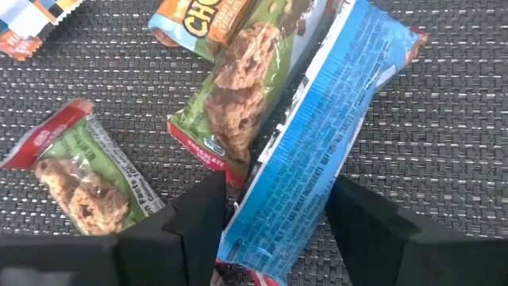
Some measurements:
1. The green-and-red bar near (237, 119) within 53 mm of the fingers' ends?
Yes.
